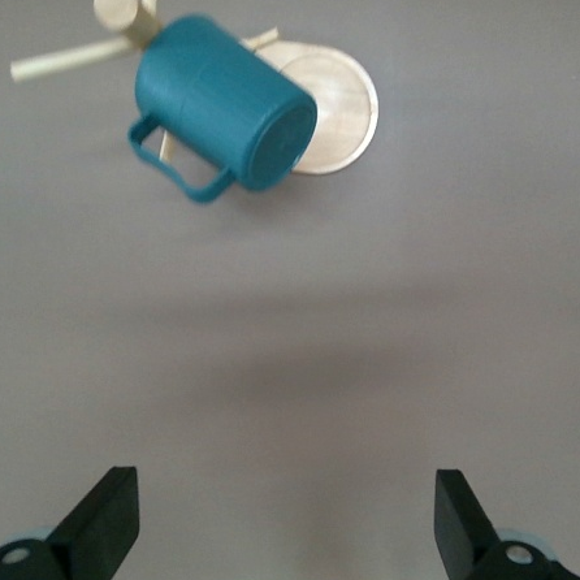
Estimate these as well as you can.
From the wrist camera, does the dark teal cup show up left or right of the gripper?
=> left
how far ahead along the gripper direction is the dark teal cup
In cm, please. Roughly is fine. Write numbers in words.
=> seventeen centimetres
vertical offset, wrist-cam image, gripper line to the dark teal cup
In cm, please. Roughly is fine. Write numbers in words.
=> up eighteen centimetres
